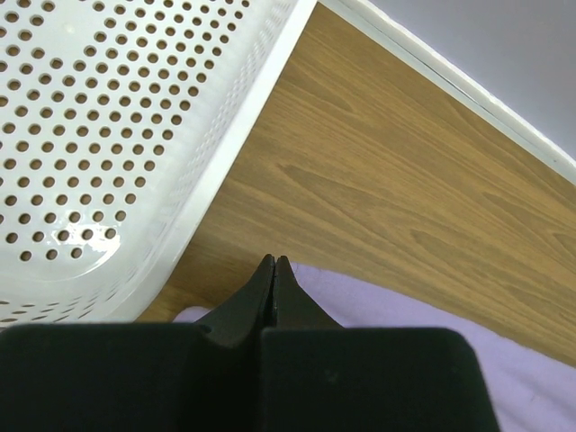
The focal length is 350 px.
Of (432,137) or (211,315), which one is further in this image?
(432,137)

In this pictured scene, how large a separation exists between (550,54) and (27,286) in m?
0.41

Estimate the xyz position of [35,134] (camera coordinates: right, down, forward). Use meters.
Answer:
(-0.149, -0.050, 0.203)

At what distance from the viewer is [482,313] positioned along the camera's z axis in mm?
305

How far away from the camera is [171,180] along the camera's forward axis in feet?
0.73

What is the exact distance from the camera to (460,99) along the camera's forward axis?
0.33 m

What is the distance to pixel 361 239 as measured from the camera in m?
0.27

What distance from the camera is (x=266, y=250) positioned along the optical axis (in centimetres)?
24.5

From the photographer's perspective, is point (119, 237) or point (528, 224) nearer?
point (119, 237)

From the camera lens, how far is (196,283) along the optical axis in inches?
8.92

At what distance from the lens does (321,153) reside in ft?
0.89

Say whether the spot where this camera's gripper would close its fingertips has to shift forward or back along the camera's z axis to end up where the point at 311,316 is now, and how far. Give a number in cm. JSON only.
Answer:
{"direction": "back", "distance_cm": 6.4}

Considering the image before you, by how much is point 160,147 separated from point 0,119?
0.09 metres

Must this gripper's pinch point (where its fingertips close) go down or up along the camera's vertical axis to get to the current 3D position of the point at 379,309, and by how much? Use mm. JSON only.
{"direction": "down", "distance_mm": 48}

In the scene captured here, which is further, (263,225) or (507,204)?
(507,204)

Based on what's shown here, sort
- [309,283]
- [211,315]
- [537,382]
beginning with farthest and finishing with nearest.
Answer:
[537,382], [309,283], [211,315]

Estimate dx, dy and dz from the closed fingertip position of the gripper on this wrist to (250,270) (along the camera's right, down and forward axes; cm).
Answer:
(-2.1, 1.5, 9.1)

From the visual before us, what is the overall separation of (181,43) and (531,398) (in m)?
0.39

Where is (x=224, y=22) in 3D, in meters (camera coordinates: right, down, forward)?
(-0.047, -0.142, 0.251)

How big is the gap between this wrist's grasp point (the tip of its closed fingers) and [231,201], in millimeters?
103

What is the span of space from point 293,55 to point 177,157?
0.408ft

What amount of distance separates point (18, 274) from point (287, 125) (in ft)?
0.63

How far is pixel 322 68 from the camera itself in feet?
0.92

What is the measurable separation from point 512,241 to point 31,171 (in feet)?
1.25

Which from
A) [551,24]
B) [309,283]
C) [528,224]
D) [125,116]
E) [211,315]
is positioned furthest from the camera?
[528,224]

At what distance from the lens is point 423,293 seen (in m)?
0.29

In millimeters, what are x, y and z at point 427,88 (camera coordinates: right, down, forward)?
(123, -119, 316)
